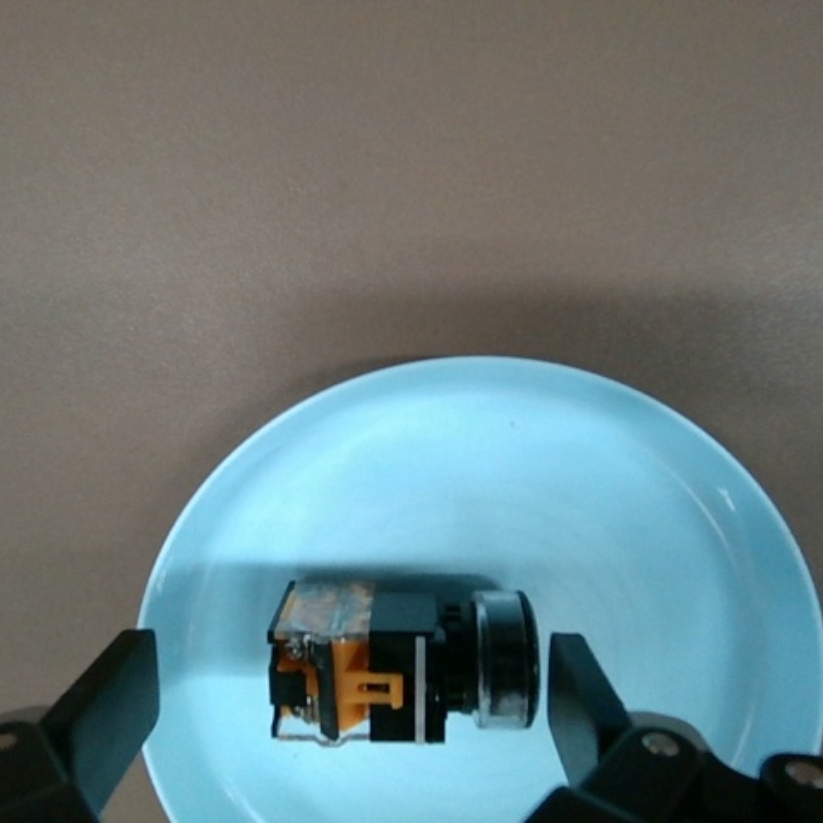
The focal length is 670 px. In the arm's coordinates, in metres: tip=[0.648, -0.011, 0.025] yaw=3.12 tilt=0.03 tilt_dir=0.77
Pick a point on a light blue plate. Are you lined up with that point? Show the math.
Light blue plate: at (544, 479)
Where the gripper would land: (353, 670)
Gap right in the picture ~ 0.051 m
Gap up in the picture ~ 0.042 m
Picture right, in the arm's axes = (cos(yaw), sin(yaw)) = (cos(3.12), sin(3.12)) = (-1.000, 0.022)
Picture up, in the arm's axes = (-sin(yaw), cos(yaw)) = (-0.022, -1.000)
Move = gap right * picture right + gap up * picture up = 0.051 * (-1.000, 0.022) + 0.042 * (-0.022, -1.000) = (-0.052, -0.041) m
Target = tip + move = (0.648, -0.011) + (-0.052, -0.041) = (0.596, -0.052) m
Distance to move = sqrt((-0.052)**2 + (-0.041)**2) = 0.066 m
Lined up (within 0.02 m)? 0.066 >= 0.02, so no
